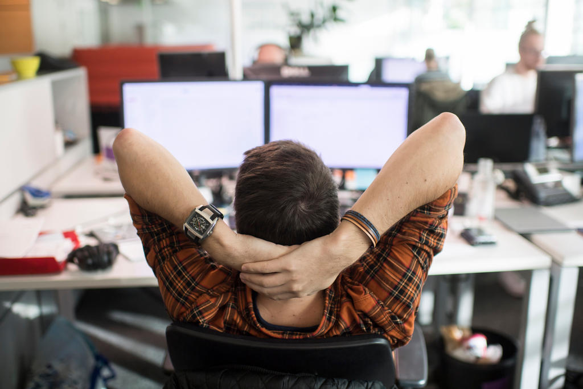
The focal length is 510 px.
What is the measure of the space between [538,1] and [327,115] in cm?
619

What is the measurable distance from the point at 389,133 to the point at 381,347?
1.20 metres

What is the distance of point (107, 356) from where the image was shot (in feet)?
7.48

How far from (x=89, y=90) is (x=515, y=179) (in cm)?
407

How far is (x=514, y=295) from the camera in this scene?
9.26 feet

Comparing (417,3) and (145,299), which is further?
(417,3)

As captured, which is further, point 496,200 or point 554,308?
point 496,200

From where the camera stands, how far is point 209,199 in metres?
1.97

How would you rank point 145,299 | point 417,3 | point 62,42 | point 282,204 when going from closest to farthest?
point 282,204, point 145,299, point 62,42, point 417,3

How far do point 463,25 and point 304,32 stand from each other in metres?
4.74

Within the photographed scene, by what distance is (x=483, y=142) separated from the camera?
2193mm

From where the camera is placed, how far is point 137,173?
3.10ft

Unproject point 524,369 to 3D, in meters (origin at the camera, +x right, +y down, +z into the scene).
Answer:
(0.74, 0.56, 1.65)

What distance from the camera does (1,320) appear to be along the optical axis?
1738 mm

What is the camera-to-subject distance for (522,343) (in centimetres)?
165

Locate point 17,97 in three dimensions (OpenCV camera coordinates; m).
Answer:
(-1.04, -0.37, 1.94)

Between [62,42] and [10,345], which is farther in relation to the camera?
[62,42]

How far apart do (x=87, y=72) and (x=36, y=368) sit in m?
3.59

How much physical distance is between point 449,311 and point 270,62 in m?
1.65

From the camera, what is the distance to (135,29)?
7395mm

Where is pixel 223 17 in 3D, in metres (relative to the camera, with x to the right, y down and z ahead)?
(-1.00, -2.59, 7.55)

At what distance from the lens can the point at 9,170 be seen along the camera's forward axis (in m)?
1.86

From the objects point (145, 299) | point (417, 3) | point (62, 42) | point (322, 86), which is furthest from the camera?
point (417, 3)
